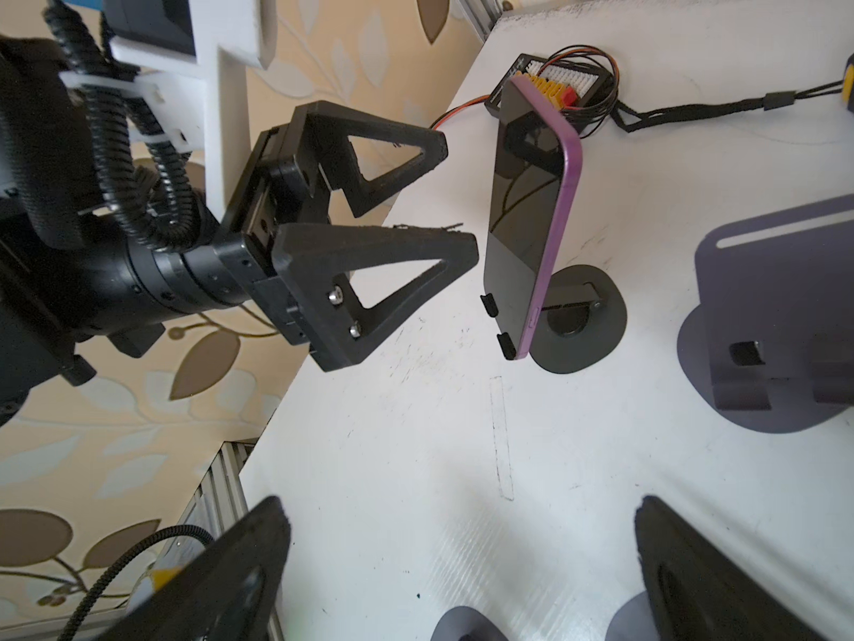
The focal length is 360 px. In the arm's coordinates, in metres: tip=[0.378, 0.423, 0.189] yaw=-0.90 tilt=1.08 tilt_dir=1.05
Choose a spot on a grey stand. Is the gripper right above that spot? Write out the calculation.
Grey stand: at (582, 321)
Spot straight below the gripper: (620, 514)
Gap right in the image: about -0.001 m
Gap up in the image: about 0.123 m
Image right, in the arm's axes = (cos(yaw), sin(yaw)) = (cos(-0.90), sin(-0.90)) = (0.622, -0.783)
Image up, in the arm's axes = (-sin(yaw), cos(yaw)) = (0.783, 0.622)
Move = gap right * image right + gap up * image up = -0.001 * (0.622, -0.783) + 0.123 * (0.783, 0.622) = (0.096, 0.077) m
Target = tip + move = (0.378, 0.423) + (0.096, 0.077) = (0.474, 0.500) m
Length of the move = sqrt(0.096^2 + 0.077^2) = 0.123 m
Lined up (within 0.02 m)? 0.123 >= 0.02, so no
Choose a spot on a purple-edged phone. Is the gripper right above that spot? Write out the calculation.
Purple-edged phone: at (539, 158)
Spot straight below the gripper: (620, 514)
Gap right in the image: about 0.029 m (measured parallel to the ground, though from here the point appears left of the landing spot)
Gap up in the image: about 0.125 m
Image right, in the arm's axes = (cos(yaw), sin(yaw)) = (cos(-0.90), sin(-0.90)) = (0.622, -0.783)
Image up, in the arm's axes = (-sin(yaw), cos(yaw)) = (0.783, 0.622)
Move = gap right * image right + gap up * image up = 0.029 * (0.622, -0.783) + 0.125 * (0.783, 0.622) = (0.116, 0.055) m
Target = tip + move = (0.378, 0.423) + (0.116, 0.055) = (0.494, 0.478) m
Length of the move = sqrt(0.116^2 + 0.055^2) = 0.128 m
Lined up (within 0.02 m)? 0.128 >= 0.02, so no
